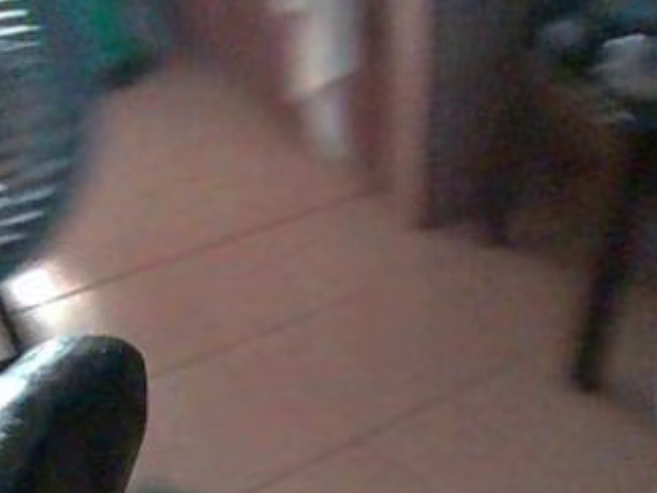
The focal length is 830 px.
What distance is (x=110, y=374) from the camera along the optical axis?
0.090 metres

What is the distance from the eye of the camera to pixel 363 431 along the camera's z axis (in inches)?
39.16

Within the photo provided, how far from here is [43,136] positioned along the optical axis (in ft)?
1.449

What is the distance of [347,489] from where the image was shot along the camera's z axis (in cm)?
92.4

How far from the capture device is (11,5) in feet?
1.388

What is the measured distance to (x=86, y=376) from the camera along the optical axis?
0.084 m

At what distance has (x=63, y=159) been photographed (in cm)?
45.1
